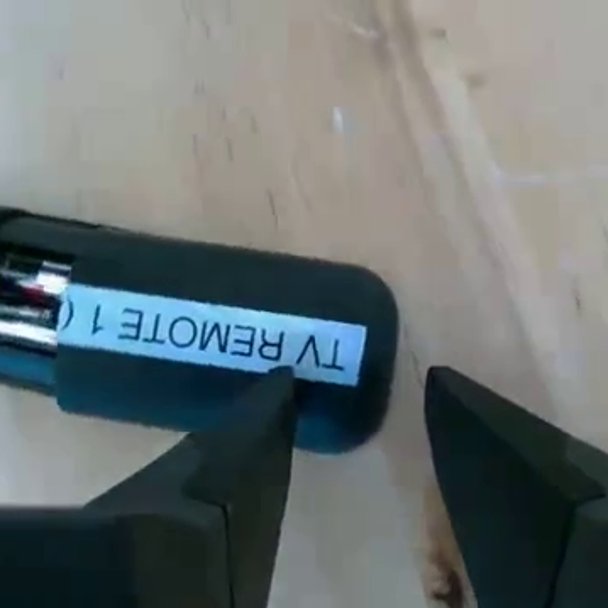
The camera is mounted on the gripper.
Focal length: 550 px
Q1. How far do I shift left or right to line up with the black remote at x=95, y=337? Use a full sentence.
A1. I need to move sideways to line up with the black remote at x=95, y=337, and the move is 5.3 cm to the left.

